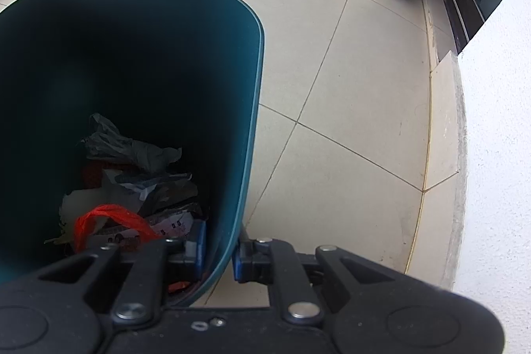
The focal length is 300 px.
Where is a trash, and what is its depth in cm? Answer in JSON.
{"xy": [106, 144], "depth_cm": 36.3}
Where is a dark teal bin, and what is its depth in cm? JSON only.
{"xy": [167, 59], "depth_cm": 26.0}
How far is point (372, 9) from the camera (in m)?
0.70
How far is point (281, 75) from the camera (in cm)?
54.4
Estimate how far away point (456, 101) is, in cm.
44.4
